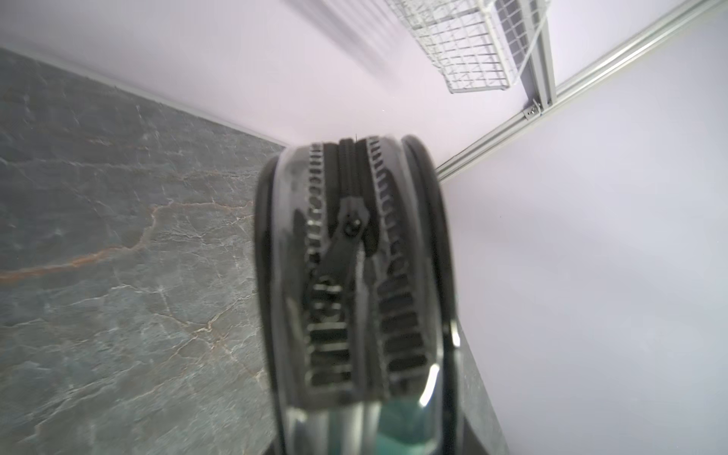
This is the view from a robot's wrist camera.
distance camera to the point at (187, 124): 32.3cm
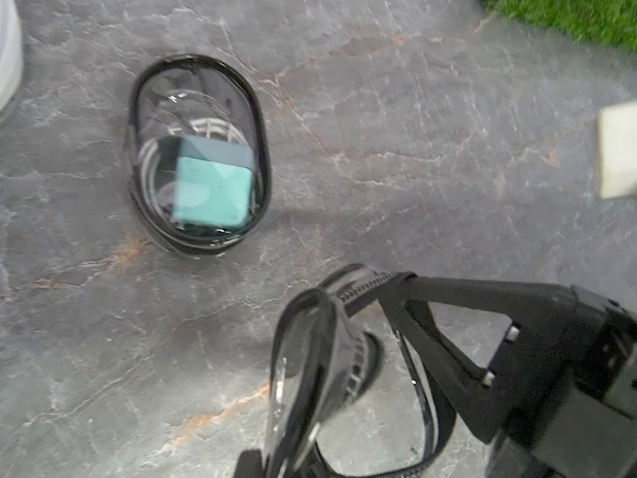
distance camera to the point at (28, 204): 17.9cm
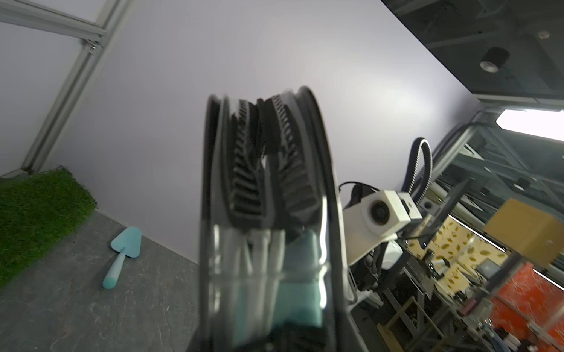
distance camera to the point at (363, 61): 72.6cm
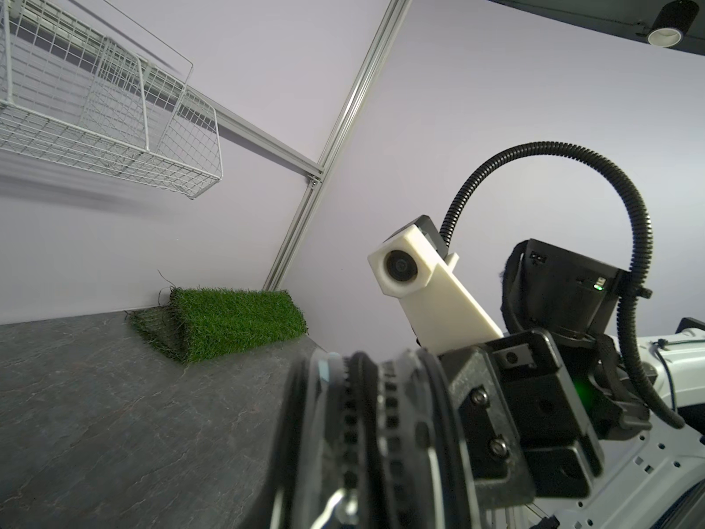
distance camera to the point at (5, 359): 38.3cm
